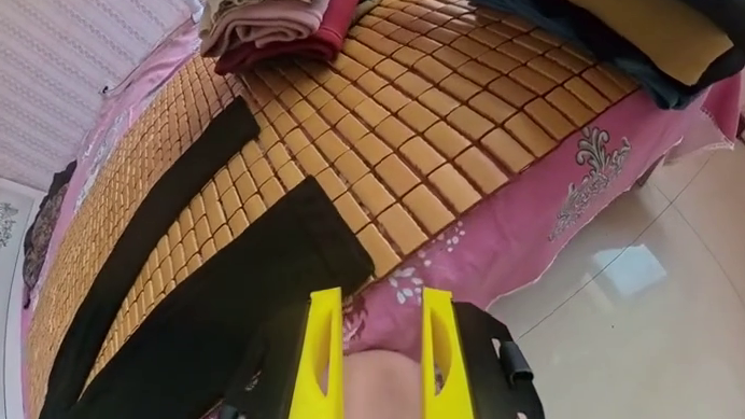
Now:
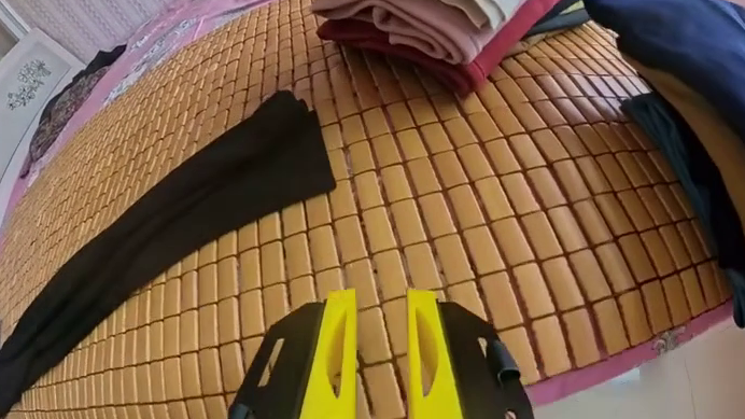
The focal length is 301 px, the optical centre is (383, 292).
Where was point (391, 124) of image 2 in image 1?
[284, 105]
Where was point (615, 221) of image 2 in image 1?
[480, 76]
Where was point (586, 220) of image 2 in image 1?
[452, 88]
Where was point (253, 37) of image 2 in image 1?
[174, 101]
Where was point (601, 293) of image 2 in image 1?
[485, 129]
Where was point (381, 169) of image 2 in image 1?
[284, 137]
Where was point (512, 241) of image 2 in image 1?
[394, 131]
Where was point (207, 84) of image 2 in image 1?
[149, 151]
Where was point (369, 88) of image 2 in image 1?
[265, 92]
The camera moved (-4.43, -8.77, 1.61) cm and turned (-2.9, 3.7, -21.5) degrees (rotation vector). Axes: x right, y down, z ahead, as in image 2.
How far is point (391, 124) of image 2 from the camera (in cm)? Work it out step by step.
Same point in image 1: (284, 105)
Lens distortion: too large to triangulate
Depth ≈ 23.6 cm
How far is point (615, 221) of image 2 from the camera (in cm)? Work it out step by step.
Same point in image 1: (480, 76)
Lens distortion: too large to triangulate
Depth ≈ 17.4 cm
